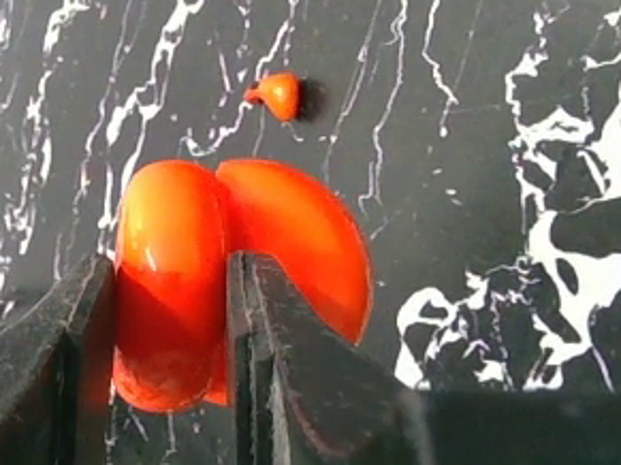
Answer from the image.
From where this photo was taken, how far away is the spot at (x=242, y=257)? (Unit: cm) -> Close to 14 centimeters.
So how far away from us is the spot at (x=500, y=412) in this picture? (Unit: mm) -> The camera is 36 millimeters from the spot at (x=500, y=412).
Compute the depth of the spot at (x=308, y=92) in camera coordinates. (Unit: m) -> I'd say 0.29 meters.
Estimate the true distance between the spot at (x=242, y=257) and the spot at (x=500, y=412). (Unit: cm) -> Around 11 centimeters, point to point.
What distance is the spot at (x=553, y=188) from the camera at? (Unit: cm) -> Its depth is about 22 centimeters.
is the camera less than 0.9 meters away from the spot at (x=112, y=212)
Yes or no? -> yes
